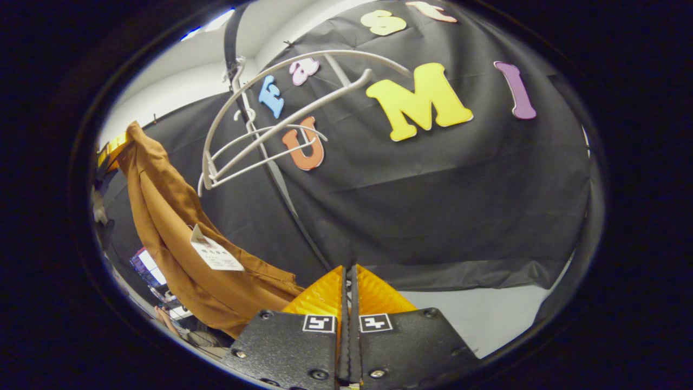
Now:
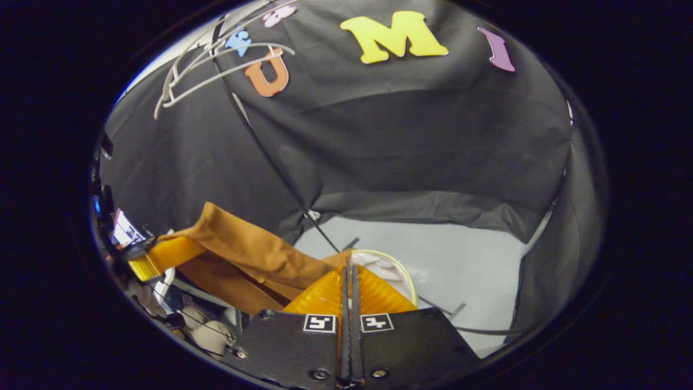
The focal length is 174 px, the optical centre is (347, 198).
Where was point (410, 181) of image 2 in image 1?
[441, 255]
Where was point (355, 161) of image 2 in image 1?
[388, 238]
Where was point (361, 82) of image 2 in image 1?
[392, 163]
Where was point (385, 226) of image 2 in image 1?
[415, 297]
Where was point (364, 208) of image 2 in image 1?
[396, 280]
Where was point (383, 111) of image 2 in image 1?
[414, 192]
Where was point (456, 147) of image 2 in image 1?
[484, 219]
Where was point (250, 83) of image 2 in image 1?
[287, 153]
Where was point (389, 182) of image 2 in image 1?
[421, 257]
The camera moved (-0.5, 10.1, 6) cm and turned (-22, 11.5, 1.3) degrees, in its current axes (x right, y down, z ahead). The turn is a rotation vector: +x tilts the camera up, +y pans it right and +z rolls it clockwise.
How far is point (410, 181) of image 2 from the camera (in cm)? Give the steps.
Match in image 1: (441, 255)
Lens distortion: too large to triangulate
Depth by eye ≈ 86.6 cm
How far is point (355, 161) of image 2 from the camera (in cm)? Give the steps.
Match in image 1: (388, 238)
Lens distortion: too large to triangulate
Depth by eye ≈ 85.5 cm
